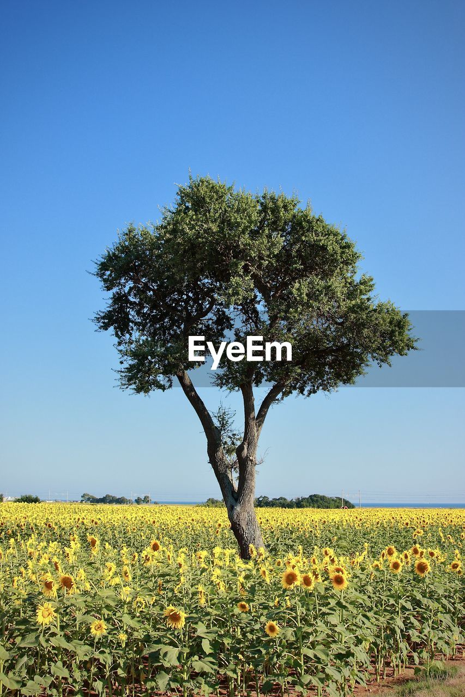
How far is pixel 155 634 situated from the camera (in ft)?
16.6

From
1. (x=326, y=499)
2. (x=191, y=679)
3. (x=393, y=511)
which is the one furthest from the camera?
(x=326, y=499)

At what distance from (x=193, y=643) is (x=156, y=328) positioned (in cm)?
1104

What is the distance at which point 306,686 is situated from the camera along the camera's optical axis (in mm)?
5523

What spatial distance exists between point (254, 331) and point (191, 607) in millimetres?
8729

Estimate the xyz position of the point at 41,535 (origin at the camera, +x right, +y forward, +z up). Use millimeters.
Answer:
(-5606, 15969, -5485)

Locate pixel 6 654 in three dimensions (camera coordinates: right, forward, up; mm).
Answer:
(-1868, 4488, -2532)

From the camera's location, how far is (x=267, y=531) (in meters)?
17.3

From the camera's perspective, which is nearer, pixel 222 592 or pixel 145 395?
pixel 222 592

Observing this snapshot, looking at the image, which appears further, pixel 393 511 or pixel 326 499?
pixel 326 499

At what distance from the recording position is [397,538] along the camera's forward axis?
15.7 m

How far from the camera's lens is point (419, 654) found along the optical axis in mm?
6918

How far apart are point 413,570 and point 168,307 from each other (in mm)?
9433

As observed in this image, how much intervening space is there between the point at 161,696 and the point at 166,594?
942mm

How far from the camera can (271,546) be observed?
1441cm

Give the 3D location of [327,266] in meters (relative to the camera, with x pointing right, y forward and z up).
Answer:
(2.43, 13.93, 2.10)

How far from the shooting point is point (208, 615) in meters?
5.33

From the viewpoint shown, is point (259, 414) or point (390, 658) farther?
point (259, 414)

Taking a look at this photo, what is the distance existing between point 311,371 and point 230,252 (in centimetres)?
402

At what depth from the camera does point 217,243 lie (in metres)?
13.0

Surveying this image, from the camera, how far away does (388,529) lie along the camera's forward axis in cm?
1798

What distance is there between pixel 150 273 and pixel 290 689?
431 inches

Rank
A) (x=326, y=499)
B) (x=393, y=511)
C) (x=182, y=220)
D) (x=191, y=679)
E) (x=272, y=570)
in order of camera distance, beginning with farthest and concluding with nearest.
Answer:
(x=326, y=499), (x=393, y=511), (x=182, y=220), (x=272, y=570), (x=191, y=679)
